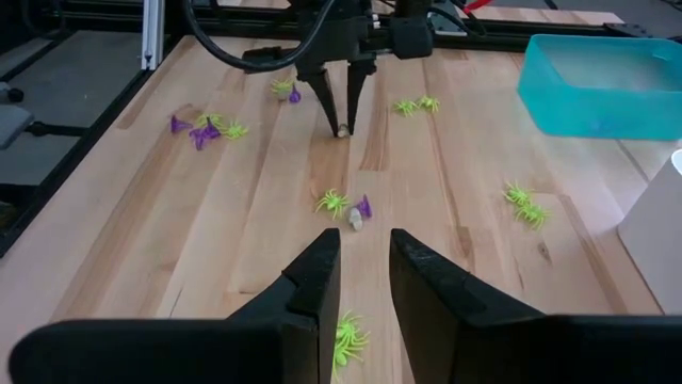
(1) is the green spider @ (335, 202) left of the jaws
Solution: Yes
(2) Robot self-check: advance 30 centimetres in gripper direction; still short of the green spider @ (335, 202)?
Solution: No
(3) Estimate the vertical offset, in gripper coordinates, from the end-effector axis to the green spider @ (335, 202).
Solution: Down 6.8 centimetres
